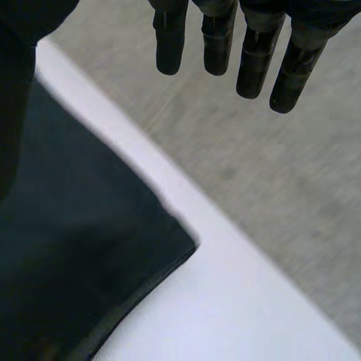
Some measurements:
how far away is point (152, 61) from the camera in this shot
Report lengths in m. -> 0.668 metres
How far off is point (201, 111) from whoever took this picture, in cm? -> 64.2 centimetres
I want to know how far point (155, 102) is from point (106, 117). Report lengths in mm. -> 119 millimetres
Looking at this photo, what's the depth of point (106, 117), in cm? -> 64.2 centimetres
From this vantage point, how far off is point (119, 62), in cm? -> 70.0 centimetres
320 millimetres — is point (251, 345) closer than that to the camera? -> nope
